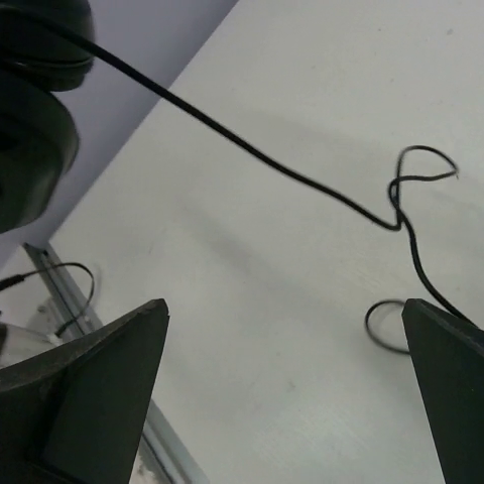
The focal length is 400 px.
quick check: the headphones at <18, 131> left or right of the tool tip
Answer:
Left, no doubt.
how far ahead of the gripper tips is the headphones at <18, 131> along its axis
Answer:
Looks like 0.032 meters.
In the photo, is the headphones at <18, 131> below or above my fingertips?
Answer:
The headphones at <18, 131> appears above the fingertips in the photo.
